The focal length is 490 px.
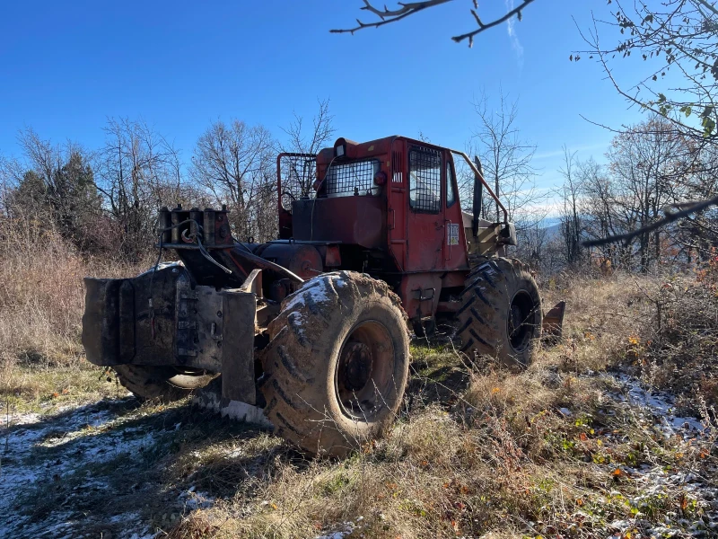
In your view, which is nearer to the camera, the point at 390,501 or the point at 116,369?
the point at 390,501

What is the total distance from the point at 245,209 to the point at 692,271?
11.8 m

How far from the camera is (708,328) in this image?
529cm

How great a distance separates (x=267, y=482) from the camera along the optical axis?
11.0 ft

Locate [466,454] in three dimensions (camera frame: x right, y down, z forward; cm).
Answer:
(80, 138, 362)

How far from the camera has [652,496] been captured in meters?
3.05

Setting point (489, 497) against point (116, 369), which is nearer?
point (489, 497)

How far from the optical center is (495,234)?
7738 millimetres

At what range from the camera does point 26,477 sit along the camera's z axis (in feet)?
12.2

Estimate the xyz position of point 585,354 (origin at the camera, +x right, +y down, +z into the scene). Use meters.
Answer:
(2.83, 1.06, 6.07)

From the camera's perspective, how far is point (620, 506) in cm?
296

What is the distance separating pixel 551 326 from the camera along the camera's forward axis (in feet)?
23.6

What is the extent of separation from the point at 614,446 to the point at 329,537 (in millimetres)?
2416

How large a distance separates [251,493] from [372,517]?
936 mm

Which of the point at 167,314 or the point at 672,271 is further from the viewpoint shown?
the point at 672,271

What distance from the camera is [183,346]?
4.29 metres

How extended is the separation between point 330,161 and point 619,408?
13.4ft

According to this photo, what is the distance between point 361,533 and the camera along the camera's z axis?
2.72m

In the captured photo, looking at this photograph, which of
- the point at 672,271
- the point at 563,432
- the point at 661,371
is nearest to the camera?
the point at 563,432

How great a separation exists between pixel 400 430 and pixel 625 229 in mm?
15509

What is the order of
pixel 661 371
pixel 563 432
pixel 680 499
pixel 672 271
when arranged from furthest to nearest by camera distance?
pixel 672 271 → pixel 661 371 → pixel 563 432 → pixel 680 499

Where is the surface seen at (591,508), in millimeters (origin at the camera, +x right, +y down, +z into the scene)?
(1407, 1445, 2945)

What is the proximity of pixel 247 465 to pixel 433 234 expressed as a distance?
11.3 ft
